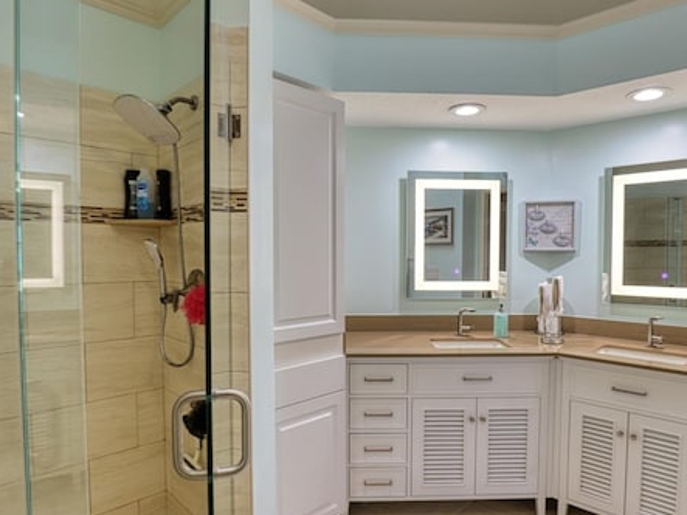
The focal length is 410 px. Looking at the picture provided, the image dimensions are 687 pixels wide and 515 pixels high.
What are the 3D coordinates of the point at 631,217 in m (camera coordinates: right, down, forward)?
(1.74, -0.24, 2.38)

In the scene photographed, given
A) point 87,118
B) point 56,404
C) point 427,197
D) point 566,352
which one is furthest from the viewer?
point 427,197

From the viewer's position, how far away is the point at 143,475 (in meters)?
1.70

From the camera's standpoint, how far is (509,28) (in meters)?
2.14

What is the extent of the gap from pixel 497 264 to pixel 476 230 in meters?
0.26

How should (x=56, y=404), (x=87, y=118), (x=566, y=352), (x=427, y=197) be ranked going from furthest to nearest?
(x=427, y=197), (x=566, y=352), (x=87, y=118), (x=56, y=404)

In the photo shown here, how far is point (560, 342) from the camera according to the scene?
2286 mm

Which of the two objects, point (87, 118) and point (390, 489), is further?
point (390, 489)

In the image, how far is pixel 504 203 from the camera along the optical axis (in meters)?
2.67

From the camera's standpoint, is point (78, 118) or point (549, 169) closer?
point (78, 118)

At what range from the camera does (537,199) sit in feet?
8.77

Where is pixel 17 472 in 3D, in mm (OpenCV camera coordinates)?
(-1096, 729, 1428)

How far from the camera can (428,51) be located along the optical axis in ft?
7.05

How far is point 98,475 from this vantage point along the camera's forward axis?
1686mm

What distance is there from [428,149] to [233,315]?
1.86 m

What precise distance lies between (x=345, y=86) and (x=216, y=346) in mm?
1535

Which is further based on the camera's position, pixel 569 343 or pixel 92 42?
pixel 569 343

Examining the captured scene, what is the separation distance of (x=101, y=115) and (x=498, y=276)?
2.30 meters

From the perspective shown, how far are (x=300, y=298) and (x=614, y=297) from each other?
1.94m

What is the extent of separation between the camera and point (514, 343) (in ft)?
7.54

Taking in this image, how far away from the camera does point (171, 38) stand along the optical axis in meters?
1.46

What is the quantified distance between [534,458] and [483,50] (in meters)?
2.18

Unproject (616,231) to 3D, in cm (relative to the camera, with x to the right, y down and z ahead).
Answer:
(168, -15, 243)
